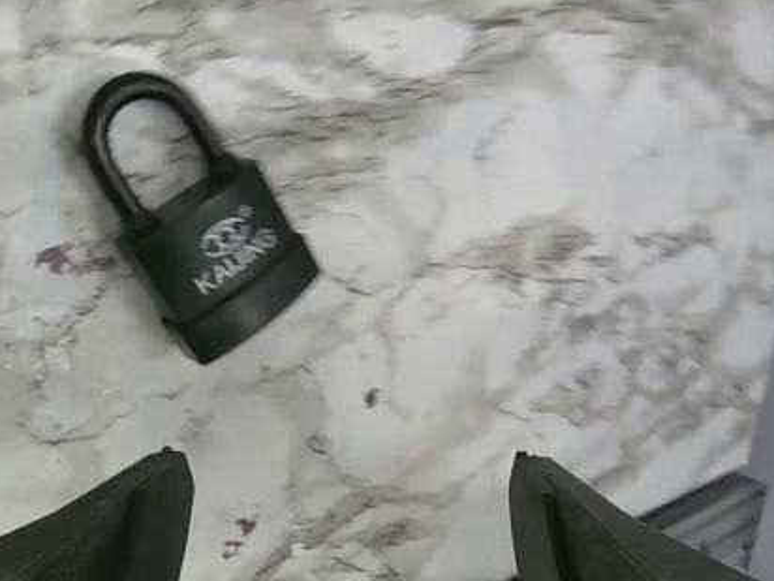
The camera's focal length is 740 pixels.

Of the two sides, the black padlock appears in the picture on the left.
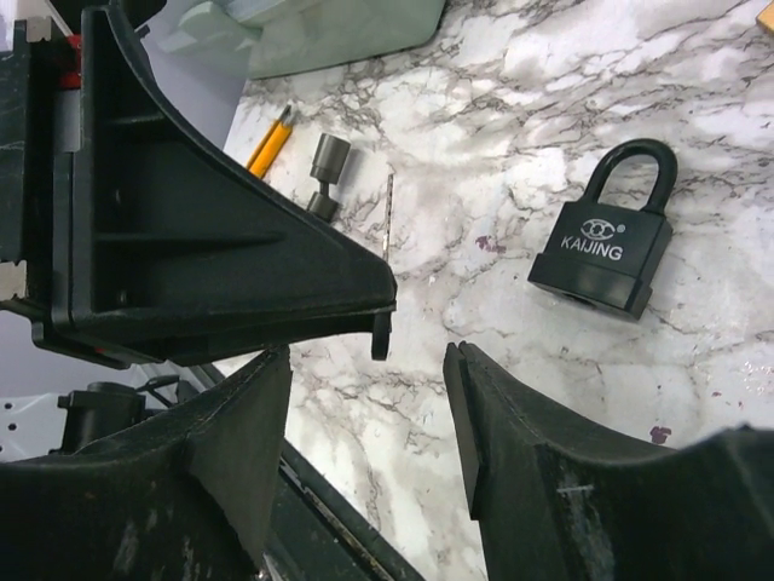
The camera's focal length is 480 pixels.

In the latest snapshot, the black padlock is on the right.
